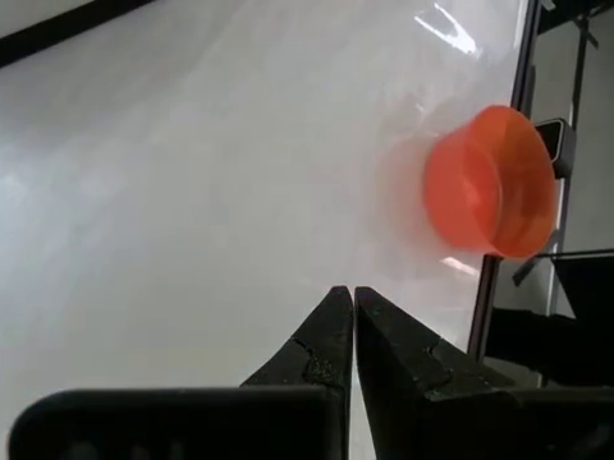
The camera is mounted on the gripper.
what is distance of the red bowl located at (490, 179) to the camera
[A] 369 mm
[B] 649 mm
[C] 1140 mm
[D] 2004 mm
A
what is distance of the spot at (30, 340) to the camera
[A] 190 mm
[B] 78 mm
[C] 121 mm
A
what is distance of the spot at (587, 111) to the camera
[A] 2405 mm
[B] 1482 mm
A
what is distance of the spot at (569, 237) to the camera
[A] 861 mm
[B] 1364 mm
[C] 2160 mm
C
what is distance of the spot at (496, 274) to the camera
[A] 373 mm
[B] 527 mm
A
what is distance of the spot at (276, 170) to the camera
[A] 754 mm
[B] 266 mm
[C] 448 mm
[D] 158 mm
B
